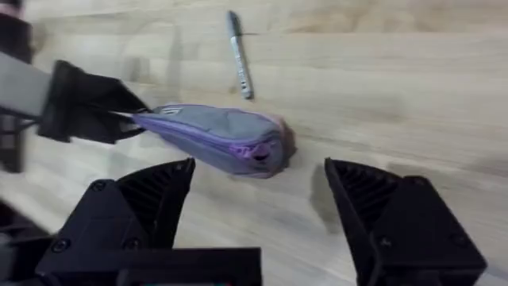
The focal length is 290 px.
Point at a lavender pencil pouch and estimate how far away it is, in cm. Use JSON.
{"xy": [232, 137], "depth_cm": 31.8}
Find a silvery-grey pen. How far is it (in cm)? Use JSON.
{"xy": [233, 23], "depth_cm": 43.0}
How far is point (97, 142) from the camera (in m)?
0.590
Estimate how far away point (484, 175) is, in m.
0.271
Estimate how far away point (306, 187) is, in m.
0.358
